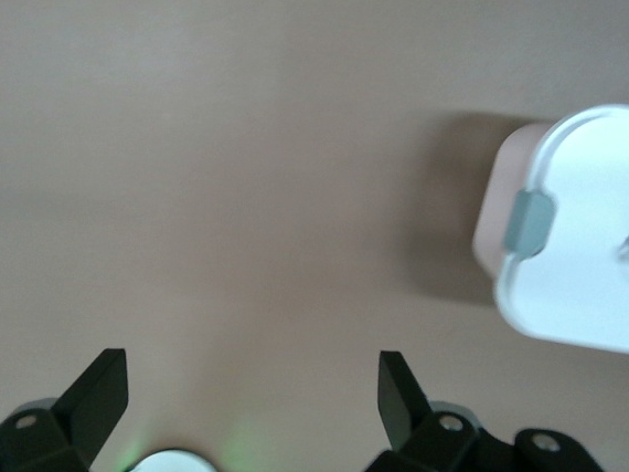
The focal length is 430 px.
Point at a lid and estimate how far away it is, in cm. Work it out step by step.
Location: (564, 275)
Endpoints: (562, 121), (562, 341)
Size in pixels = 341 - 121 = 220 px
Actual size ≈ 22.8 cm
Depth = focal length · actual size / size in pixels = 430 · 22.8 / 220 = 44.6 cm
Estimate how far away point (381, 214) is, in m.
0.573
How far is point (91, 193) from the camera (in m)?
0.584
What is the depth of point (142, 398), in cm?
66.3
